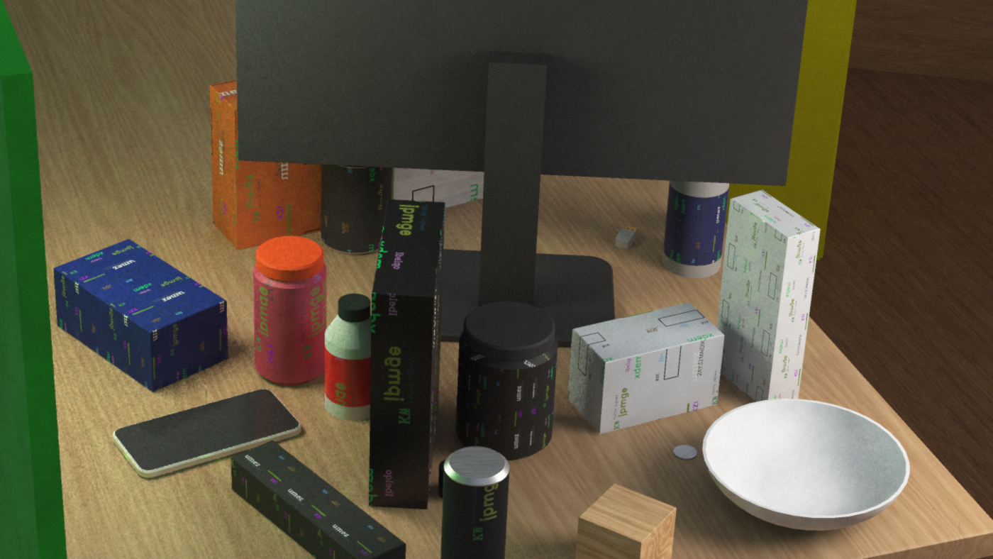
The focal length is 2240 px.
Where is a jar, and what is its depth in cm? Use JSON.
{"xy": [506, 379], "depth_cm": 198.7}
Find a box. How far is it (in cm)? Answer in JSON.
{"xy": [766, 296], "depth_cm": 208.2}
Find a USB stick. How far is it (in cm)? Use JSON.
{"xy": [625, 237], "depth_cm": 238.6}
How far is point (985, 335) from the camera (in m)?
3.776
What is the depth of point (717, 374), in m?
2.112
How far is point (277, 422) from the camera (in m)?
2.062
